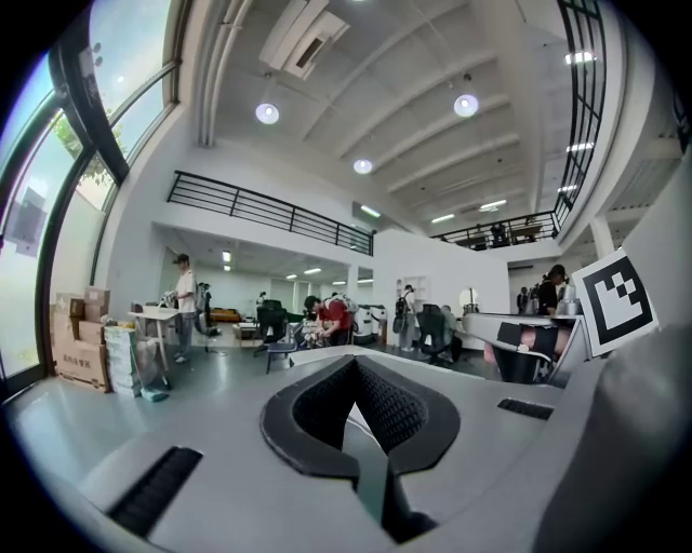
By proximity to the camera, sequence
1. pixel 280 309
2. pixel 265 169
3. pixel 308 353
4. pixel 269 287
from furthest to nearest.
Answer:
pixel 269 287, pixel 265 169, pixel 280 309, pixel 308 353

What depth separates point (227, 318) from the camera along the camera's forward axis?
590.0 centimetres

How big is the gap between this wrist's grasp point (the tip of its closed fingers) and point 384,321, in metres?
4.491

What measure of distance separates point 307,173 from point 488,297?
18.650 feet

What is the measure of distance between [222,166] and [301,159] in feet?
7.240

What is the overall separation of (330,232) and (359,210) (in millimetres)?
2984

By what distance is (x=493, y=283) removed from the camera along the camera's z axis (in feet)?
9.460

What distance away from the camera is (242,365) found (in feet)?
7.020

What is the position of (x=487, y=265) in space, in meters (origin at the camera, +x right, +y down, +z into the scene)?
(3.063, -0.236, 3.032)

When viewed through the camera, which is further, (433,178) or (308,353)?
(433,178)

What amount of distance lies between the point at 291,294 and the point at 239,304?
2454 mm

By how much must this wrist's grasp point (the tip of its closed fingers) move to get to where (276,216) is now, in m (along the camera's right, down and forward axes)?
(-1.846, -1.538, 3.658)

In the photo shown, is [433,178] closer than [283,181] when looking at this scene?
No

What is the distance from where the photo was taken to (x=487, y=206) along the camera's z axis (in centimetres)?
560.0

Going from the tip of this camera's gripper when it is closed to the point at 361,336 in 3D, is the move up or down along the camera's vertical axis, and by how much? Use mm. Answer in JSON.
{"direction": "down", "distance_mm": 1497}

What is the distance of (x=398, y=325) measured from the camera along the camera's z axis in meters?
3.813

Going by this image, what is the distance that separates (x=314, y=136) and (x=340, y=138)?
0.788 metres

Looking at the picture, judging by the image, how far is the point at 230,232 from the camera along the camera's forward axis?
295.2cm

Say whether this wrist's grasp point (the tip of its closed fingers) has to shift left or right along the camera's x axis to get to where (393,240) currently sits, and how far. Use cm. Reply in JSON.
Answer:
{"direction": "right", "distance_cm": 135.9}

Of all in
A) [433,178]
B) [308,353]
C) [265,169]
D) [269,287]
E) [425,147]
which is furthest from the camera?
[269,287]

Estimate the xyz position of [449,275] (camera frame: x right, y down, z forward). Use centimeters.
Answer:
(241.0, 0.6, 362.4)

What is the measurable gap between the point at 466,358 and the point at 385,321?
86.31 inches

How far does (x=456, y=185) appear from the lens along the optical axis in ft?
17.384

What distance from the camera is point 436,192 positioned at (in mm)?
6023

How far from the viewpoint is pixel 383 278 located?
198.38 inches

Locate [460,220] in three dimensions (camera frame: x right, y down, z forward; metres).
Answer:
(5.384, -2.689, 6.919)

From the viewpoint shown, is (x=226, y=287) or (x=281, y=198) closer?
(x=281, y=198)
